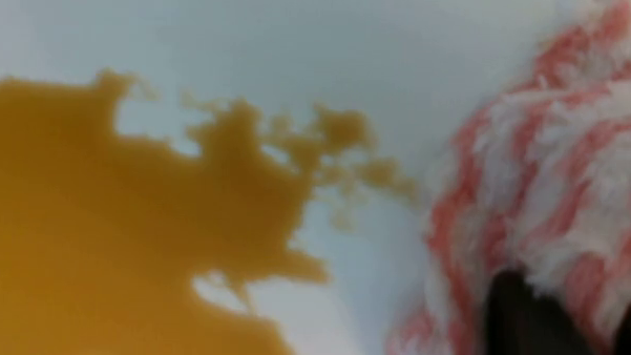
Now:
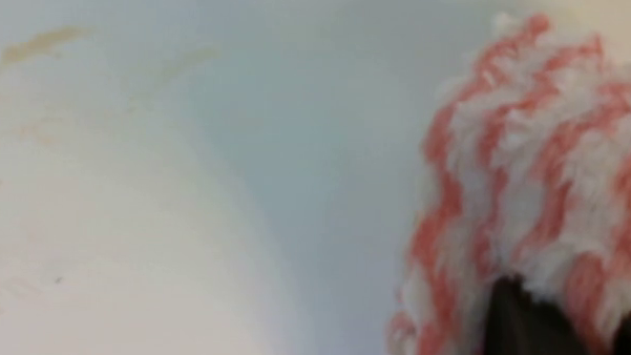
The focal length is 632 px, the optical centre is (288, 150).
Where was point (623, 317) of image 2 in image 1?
on the gripper
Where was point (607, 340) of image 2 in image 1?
on the gripper
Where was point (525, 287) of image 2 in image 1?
on the gripper
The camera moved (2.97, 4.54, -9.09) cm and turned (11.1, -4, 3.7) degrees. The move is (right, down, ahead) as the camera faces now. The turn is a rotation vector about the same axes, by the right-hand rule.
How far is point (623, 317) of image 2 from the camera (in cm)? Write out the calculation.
In image 1: it moves with the camera, so can't triangulate
Depth by eye ~ 9.7 cm
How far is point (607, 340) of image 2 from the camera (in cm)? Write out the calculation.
In image 1: it moves with the camera, so can't triangulate
Depth by eye ~ 9.6 cm
